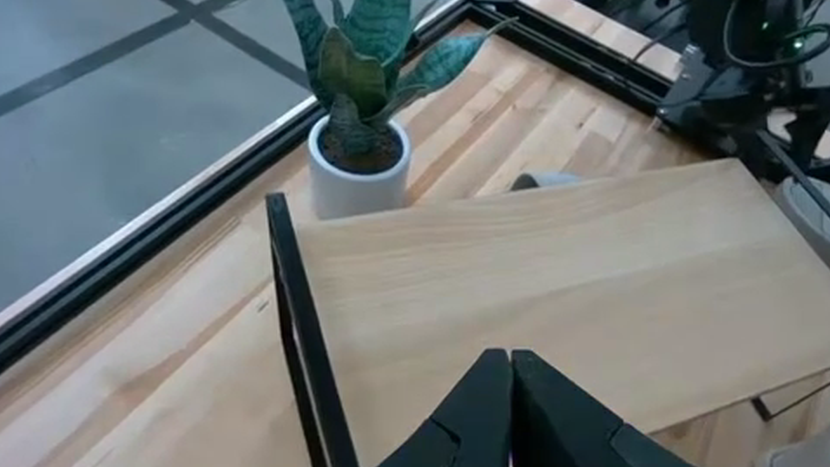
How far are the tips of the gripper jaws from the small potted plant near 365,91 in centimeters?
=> About 36.3 cm
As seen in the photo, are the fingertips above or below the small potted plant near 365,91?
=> Below
